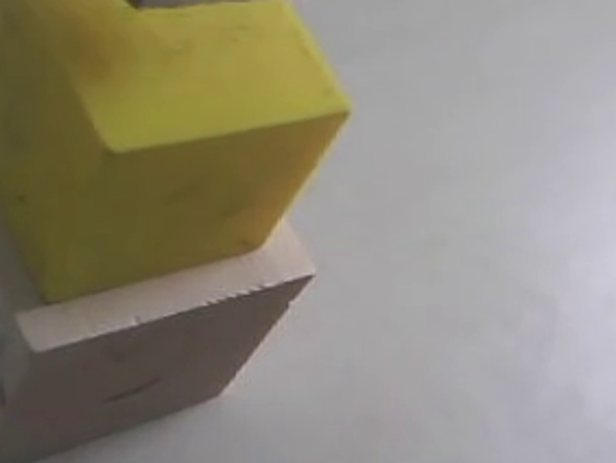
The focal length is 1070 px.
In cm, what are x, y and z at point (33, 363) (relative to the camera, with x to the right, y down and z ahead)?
(-6.2, 3.0, 25.3)

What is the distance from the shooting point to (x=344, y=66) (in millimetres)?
465

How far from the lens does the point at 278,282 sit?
0.938 ft

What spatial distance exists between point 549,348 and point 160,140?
0.250 m

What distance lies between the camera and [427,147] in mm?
458

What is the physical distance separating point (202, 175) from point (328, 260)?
0.172 m

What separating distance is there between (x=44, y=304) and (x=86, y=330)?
0.036 ft

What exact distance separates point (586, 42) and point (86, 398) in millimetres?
355

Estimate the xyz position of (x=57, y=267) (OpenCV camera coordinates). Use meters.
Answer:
(-0.055, 0.008, 0.245)

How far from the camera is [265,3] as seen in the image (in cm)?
24.9

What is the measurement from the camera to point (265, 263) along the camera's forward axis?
0.287m

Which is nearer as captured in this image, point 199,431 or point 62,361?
point 62,361

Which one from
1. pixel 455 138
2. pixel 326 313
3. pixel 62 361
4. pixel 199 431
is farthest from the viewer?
pixel 455 138

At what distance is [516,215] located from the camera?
0.457 meters

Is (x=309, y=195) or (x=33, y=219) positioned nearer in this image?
(x=33, y=219)

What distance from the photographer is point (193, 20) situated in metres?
0.237

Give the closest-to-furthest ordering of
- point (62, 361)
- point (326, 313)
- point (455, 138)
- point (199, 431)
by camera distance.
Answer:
point (62, 361) → point (199, 431) → point (326, 313) → point (455, 138)

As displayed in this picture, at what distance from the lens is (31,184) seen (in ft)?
0.800

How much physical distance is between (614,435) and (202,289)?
212mm

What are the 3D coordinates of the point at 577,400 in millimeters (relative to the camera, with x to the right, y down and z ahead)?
(106, 67, 414)

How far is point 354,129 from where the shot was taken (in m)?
0.447

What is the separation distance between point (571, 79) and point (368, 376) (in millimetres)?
221

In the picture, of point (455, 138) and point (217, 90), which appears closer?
point (217, 90)
